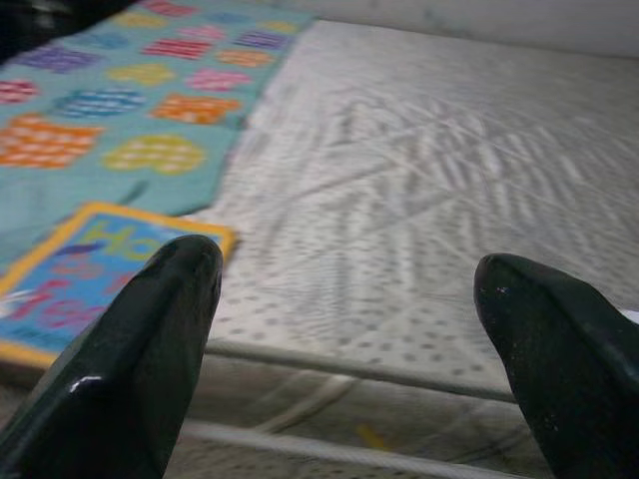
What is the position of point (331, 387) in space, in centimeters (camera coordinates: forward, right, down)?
(30.7, 0.7, 11.1)

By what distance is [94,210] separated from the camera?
1.357ft

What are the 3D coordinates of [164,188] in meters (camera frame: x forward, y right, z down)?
(0.471, -0.184, -0.061)

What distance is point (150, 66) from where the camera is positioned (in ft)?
2.670

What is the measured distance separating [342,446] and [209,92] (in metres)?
0.634

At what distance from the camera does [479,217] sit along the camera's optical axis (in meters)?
0.487

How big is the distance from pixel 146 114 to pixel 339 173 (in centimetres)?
33.0

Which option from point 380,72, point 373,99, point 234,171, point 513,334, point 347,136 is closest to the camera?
point 513,334

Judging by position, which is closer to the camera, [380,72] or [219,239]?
[219,239]

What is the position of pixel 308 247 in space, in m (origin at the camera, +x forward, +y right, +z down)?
(0.416, -0.015, 0.008)

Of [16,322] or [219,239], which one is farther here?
[219,239]

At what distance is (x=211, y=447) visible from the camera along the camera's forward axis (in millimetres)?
342

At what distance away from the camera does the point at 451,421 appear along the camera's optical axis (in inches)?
11.87

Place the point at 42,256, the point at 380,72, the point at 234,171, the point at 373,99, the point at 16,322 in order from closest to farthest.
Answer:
the point at 16,322 < the point at 42,256 < the point at 234,171 < the point at 373,99 < the point at 380,72

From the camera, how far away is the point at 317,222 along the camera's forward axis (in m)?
0.451

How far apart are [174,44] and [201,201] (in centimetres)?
65.3

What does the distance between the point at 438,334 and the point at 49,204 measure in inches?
15.85

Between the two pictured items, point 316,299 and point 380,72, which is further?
point 380,72

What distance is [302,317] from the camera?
0.343m

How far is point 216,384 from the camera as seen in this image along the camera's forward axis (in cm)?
31.1

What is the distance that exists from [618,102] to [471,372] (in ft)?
3.049

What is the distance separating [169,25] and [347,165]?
2.547 feet

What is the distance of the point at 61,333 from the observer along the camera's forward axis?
0.962ft
